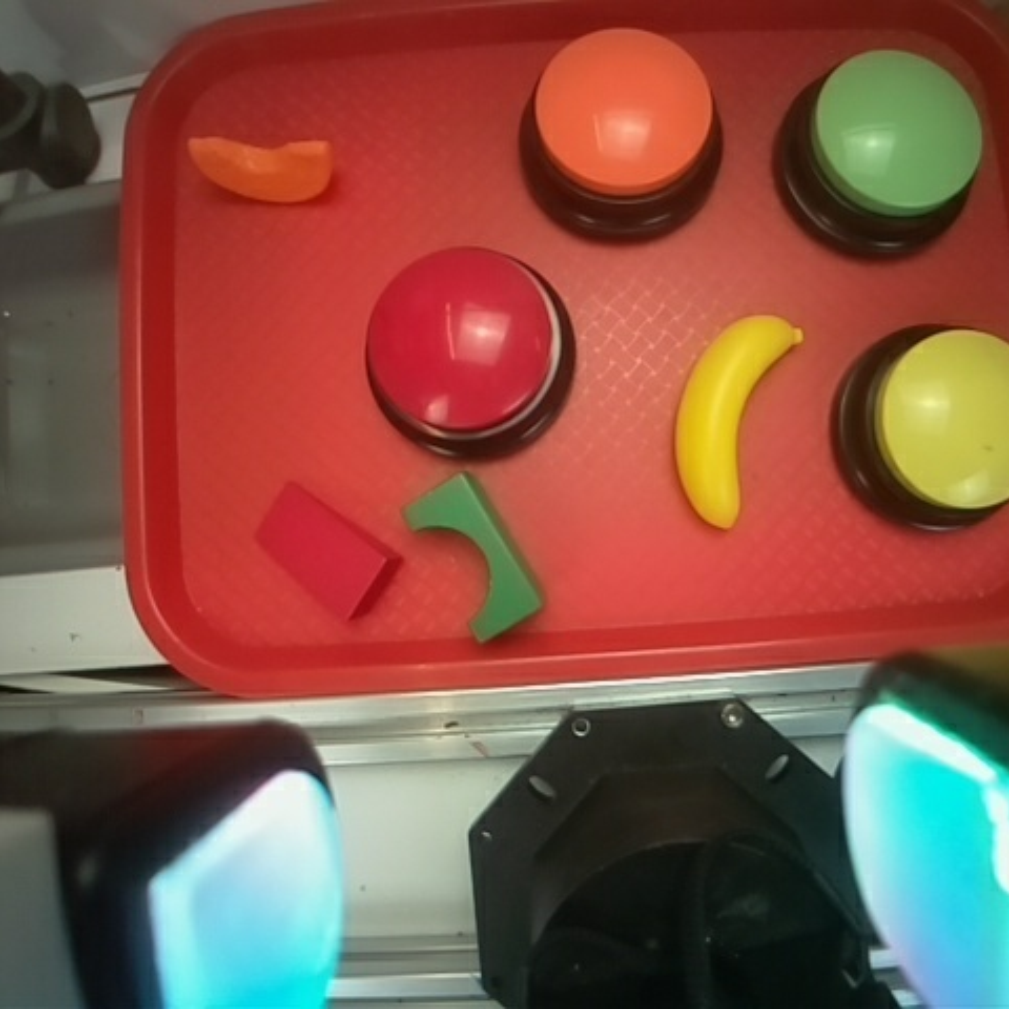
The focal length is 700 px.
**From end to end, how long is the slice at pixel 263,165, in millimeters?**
Looks like 58 mm.

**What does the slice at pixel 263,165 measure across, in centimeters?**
Around 2.2 cm, I'd say.

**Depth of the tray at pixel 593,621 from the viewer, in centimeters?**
Its depth is about 29.4 cm.

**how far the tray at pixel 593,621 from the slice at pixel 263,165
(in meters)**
Roughly 0.240 m in a straight line.

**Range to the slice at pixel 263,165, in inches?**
I'd say 11.2 in.

